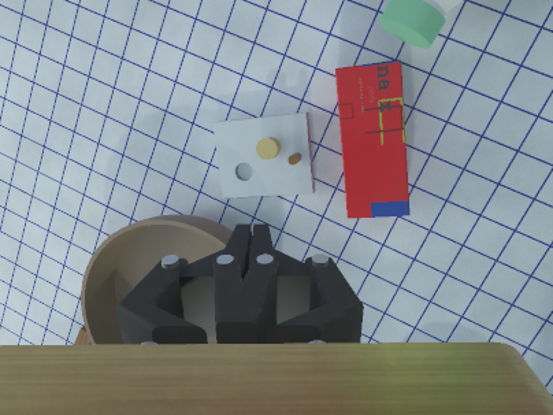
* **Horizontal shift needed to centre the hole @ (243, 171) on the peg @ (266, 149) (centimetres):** 2.5
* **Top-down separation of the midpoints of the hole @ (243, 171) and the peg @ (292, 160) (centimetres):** 3.7
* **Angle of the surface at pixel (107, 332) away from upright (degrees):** 6
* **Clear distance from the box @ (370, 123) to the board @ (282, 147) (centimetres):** 2.0
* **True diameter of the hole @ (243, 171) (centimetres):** 1.2
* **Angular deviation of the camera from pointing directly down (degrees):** 19
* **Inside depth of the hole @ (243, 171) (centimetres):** 0.5
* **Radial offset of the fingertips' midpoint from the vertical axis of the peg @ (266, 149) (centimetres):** 3.4
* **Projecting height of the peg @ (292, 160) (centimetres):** 1.7
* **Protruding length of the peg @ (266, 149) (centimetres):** 1.2
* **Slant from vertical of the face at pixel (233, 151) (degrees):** 90
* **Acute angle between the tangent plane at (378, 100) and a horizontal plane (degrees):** 0
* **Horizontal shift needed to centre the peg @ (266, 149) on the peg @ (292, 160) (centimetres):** 1.8
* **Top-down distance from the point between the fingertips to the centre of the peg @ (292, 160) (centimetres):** 2.1
